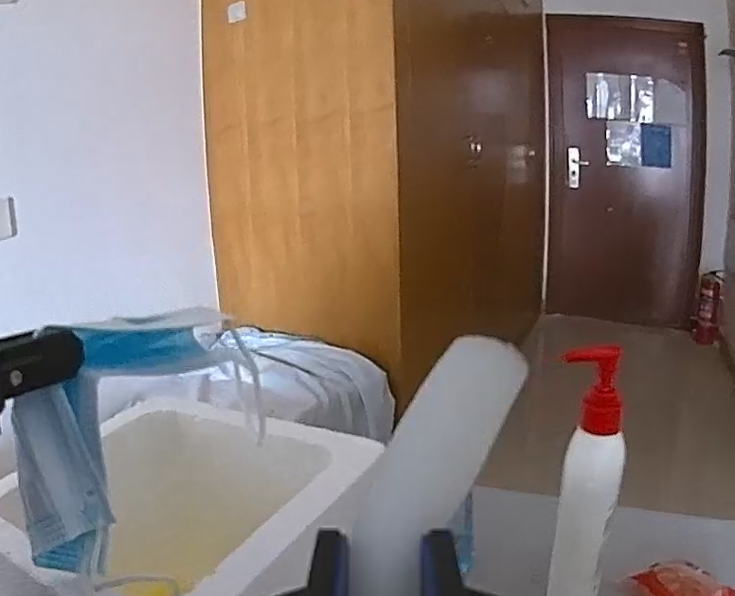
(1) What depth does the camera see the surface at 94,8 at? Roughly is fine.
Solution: It's about 1.2 meters away.
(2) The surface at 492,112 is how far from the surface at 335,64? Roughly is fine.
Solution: ~1.0 meters
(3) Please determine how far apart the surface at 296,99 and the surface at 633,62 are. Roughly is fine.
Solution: Looks like 2.7 meters.
